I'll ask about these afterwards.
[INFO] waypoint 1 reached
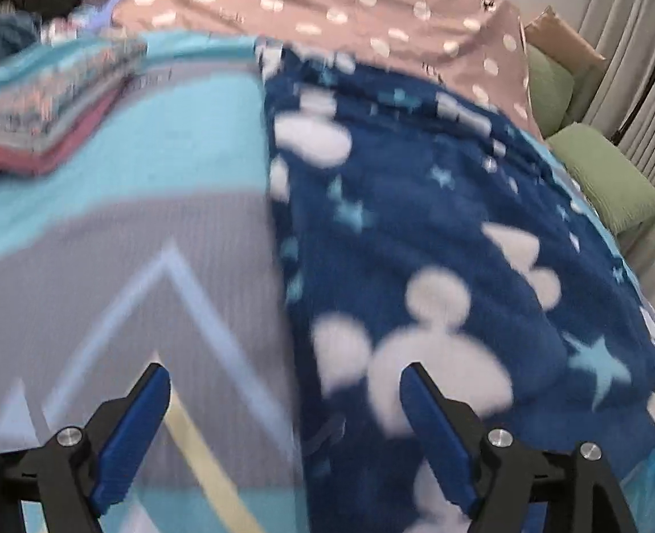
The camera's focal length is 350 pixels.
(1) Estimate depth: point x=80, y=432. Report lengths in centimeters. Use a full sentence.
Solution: In camera coordinates, point x=80, y=432 has a depth of 6.0 cm.
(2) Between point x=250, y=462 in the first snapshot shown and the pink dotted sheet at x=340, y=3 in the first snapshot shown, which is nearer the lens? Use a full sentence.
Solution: In the depth comparison of the pink dotted sheet at x=340, y=3 in the first snapshot shown and point x=250, y=462 in the first snapshot shown, the closer one is point x=250, y=462 in the first snapshot shown.
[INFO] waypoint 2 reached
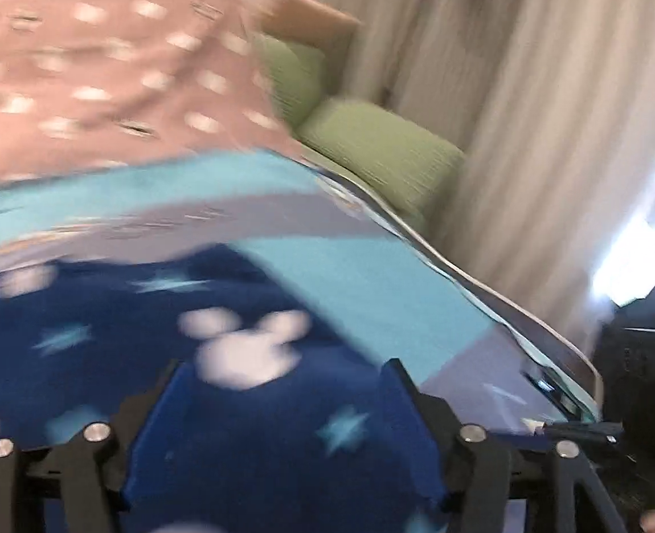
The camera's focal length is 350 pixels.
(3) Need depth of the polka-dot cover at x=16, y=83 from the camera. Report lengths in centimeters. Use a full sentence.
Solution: The camera is separated from the polka-dot cover at x=16, y=83 by 52.8 cm.
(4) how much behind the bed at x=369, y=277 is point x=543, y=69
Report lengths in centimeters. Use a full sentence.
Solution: Relative to the camera, point x=543, y=69 is deeper than the bed at x=369, y=277 by 45.3 cm.
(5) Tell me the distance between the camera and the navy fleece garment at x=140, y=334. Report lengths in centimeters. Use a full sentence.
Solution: The estimated depth of the navy fleece garment at x=140, y=334 from the camera is 21.6 cm.
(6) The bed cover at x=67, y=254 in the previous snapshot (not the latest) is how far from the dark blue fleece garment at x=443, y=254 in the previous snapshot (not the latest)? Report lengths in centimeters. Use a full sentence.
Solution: The dark blue fleece garment at x=443, y=254 in the previous snapshot (not the latest) and the bed cover at x=67, y=254 in the previous snapshot (not the latest) sit about 20.1 cm from each other.
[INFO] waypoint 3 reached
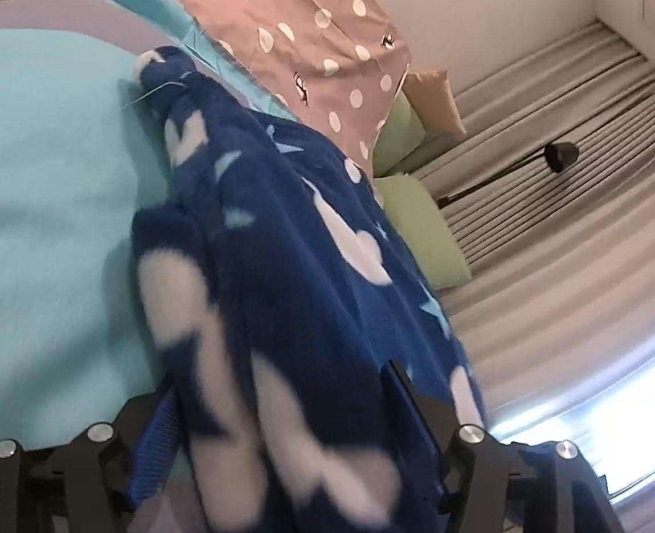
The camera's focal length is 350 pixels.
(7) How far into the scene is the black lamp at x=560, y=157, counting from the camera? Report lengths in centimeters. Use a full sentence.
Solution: The distance between the lens and the black lamp at x=560, y=157 is 116.1 cm.
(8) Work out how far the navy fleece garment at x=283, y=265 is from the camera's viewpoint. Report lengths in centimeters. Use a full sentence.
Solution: The navy fleece garment at x=283, y=265 appears at a camera distance of 10.2 cm.
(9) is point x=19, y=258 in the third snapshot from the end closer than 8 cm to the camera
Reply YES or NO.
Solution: NO.
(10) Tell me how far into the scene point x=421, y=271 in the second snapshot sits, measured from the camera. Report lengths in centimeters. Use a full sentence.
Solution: Seen from the camera, point x=421, y=271 in the second snapshot lies at a depth of 54.2 cm.
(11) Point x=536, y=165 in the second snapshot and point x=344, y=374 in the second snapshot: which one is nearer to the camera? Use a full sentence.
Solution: Of point x=344, y=374 in the second snapshot and point x=536, y=165 in the second snapshot, the one nearer the lens is point x=344, y=374 in the second snapshot.
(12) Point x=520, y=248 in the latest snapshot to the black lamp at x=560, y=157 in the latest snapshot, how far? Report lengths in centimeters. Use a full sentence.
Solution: Measured point to point, point x=520, y=248 in the latest snapshot and the black lamp at x=560, y=157 in the latest snapshot are 44.2 cm apart.
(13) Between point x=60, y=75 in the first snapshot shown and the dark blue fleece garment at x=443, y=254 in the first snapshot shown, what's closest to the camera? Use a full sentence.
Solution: Of point x=60, y=75 in the first snapshot shown and the dark blue fleece garment at x=443, y=254 in the first snapshot shown, the one in front from the camera's view is the dark blue fleece garment at x=443, y=254 in the first snapshot shown.
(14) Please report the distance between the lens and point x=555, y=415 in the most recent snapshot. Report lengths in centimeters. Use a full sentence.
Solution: The distance between the lens and point x=555, y=415 in the most recent snapshot is 113.7 cm.
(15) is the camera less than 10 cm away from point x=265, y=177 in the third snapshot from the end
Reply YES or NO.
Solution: NO.
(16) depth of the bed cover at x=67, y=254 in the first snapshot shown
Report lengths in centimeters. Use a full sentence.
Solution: The photo places the bed cover at x=67, y=254 in the first snapshot shown at a depth of 15.8 cm.
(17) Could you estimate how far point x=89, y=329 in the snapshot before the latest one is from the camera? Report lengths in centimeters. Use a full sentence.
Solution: From the lens, point x=89, y=329 in the snapshot before the latest one is about 20.1 cm away.
